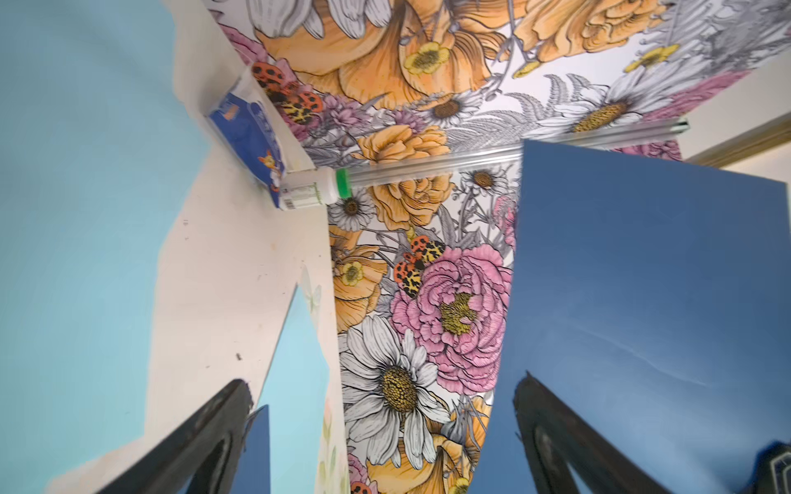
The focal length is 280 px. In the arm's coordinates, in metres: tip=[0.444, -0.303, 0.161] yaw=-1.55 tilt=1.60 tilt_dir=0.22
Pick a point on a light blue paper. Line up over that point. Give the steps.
Light blue paper: pixel (103, 146)
Spot straight below the gripper: left of the picture
Error right in the picture ~ -0.101 m (as if seen from straight overhead; perspective puts the point's pixel right of the landing spot)
Error up in the picture ~ 0.092 m
Picture right, in the arm's axes = (cos(yaw), sin(yaw)) = (cos(-1.55), sin(-1.55)) = (0.021, -1.000)
Picture up, in the arm's axes = (-sin(yaw), cos(yaw)) = (1.000, 0.021)
Move = error right * picture right + error up * picture up = -0.101 * (0.021, -1.000) + 0.092 * (1.000, 0.021) = (0.090, 0.103) m
Goal = tip + move = (0.444, -0.303) + (0.090, 0.103) = (0.534, -0.200) m
Distance to move = sqrt(0.090**2 + 0.103**2) = 0.137 m
Lined up to begin with (within 0.02 m)? 0.137 >= 0.02, so no
